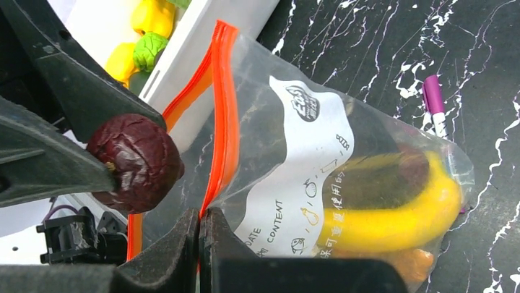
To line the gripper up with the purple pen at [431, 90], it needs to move 9 in right.
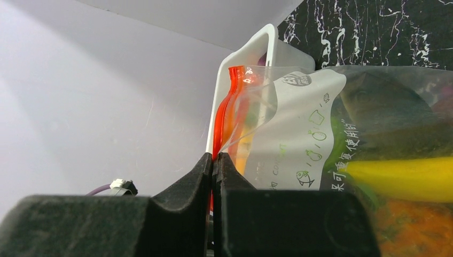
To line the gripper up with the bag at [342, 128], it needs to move 4 in right.
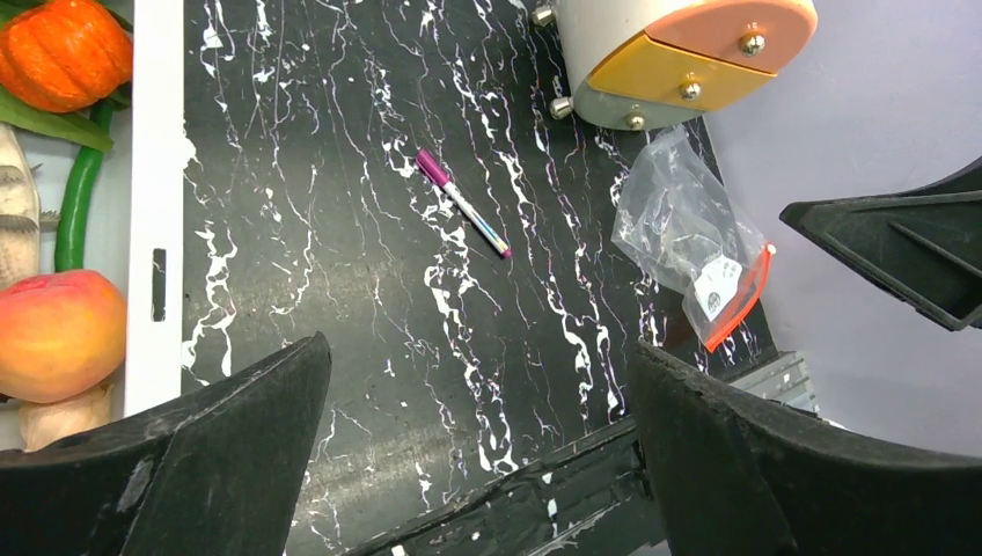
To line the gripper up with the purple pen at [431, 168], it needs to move 2 in left.
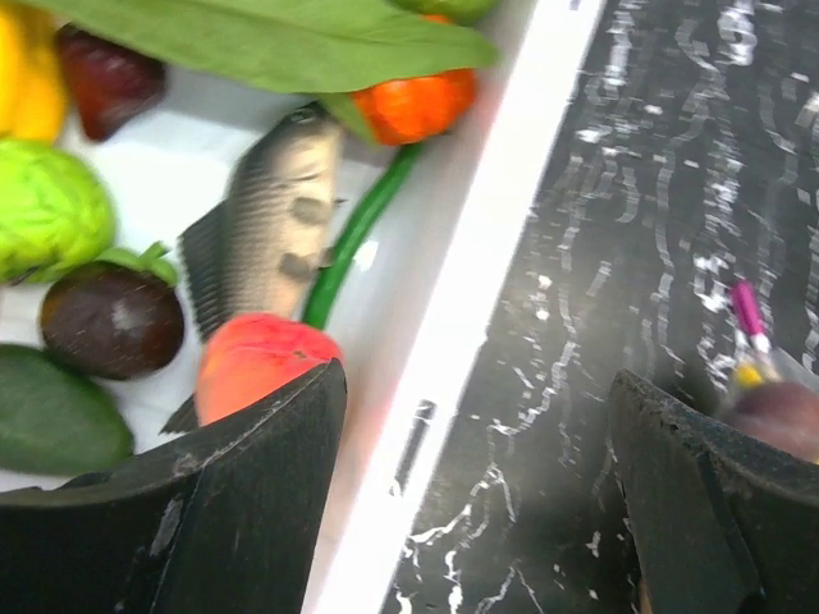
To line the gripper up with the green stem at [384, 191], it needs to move 2 in left.
